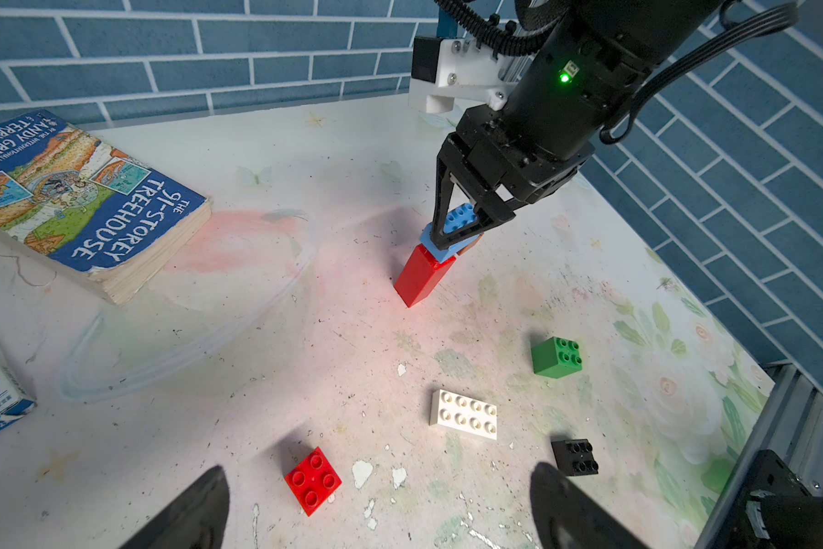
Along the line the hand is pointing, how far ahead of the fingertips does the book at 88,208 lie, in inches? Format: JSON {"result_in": 8.9}
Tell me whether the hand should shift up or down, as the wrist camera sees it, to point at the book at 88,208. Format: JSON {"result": "up"}
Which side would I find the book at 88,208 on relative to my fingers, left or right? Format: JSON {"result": "left"}
